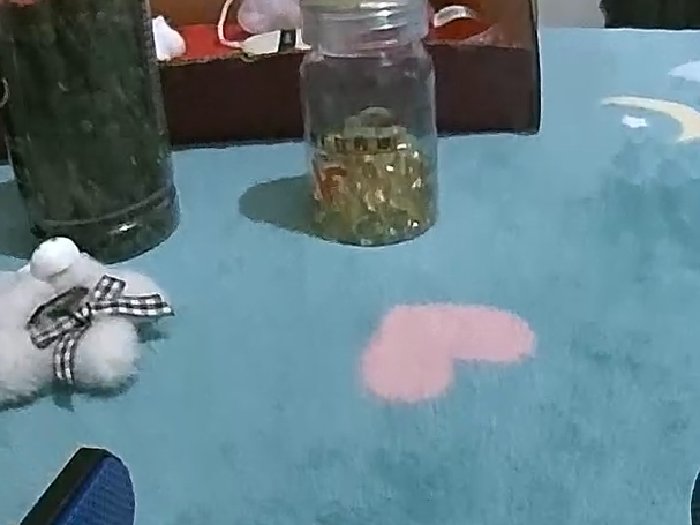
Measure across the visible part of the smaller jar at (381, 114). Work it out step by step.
Real span ≈ 4.1 cm
Edges: (304, 120), (436, 111)
Span in the image = √((436 - 304)² + (120 - 111)²) = 132 px
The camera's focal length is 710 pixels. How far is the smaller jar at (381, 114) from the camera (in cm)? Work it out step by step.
Distance from the camera = focal length · real span / span in the image = 710 · 4.1 / 132 = 22.1 cm
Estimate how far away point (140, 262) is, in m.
0.223
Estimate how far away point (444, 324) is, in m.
0.191
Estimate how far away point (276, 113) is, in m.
0.300
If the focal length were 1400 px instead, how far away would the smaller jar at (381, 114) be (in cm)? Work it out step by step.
Distance from the camera = focal length · real span / span in the image = 1400 · 4.1 / 132 = 43.5 cm
